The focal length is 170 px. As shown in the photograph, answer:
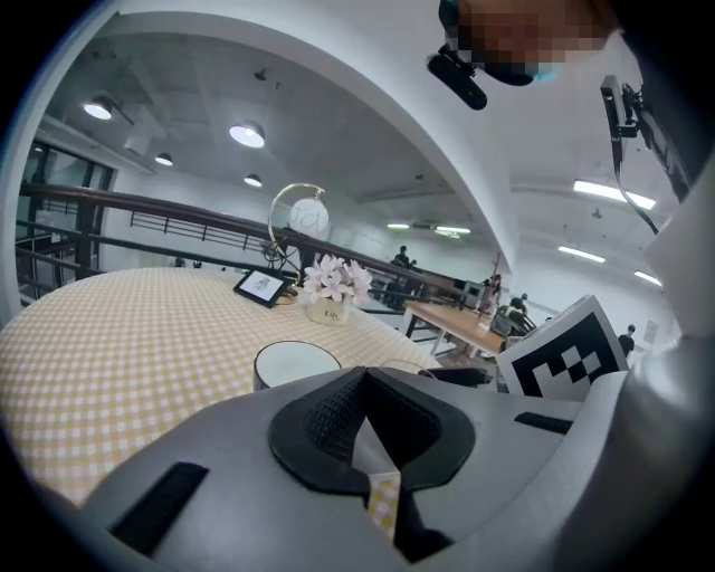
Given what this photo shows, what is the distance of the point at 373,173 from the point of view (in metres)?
3.62

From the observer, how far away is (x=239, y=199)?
12.434 ft

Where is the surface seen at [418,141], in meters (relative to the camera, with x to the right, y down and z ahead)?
(0.498, -1.258, 1.185)

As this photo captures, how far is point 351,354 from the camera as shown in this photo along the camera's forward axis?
14.13 inches

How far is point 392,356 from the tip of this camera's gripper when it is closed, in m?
0.33

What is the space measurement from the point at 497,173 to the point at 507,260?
2.28 m

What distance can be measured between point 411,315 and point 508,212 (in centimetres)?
349.7

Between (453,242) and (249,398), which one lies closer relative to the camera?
(249,398)

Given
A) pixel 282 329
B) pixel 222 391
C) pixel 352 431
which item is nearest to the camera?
pixel 352 431

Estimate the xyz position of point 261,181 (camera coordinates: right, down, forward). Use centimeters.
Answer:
(-264.3, -272.6, 370.6)

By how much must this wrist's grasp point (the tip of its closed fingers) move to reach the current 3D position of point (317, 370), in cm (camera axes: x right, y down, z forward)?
(-4.6, 2.1, 2.4)

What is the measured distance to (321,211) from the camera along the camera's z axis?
19.91 inches

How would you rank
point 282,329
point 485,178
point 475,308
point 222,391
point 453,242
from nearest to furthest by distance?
point 222,391 < point 282,329 < point 485,178 < point 475,308 < point 453,242

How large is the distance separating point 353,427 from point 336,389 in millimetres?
33

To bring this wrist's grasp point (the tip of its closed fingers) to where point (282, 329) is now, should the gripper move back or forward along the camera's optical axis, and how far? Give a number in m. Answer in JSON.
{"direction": "forward", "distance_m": 0.253}

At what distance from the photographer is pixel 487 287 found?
2.48 meters

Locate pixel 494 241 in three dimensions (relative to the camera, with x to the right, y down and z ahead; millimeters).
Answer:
(2550, -813, 2718)

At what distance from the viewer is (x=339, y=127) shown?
232.4 centimetres

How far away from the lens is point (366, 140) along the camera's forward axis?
8.273ft

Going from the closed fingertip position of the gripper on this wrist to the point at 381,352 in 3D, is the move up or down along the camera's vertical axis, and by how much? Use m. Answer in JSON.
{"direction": "down", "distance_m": 0.121}

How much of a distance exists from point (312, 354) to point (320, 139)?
3.98 m

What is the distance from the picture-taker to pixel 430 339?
6.884 ft

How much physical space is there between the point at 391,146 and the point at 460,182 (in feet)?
5.84

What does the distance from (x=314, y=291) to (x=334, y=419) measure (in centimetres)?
36.4

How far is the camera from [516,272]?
4032mm

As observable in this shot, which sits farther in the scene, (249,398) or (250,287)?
(250,287)
